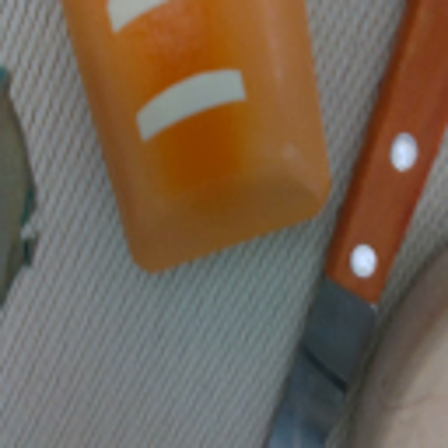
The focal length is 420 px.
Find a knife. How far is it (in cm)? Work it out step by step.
Pixel: (404, 134)
Endpoints: (342, 219), (402, 238)
Size in pixels = sqrt((402 - 342)^2 + (238 - 219)^2) = 63 px
True size ≈ 1.5 cm
Depth = focal length * true size / size in pixels = 420 * 1.5 / 63 = 10.0 cm
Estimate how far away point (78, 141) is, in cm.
10.4
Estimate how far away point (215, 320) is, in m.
0.119
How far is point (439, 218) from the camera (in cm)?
11.6
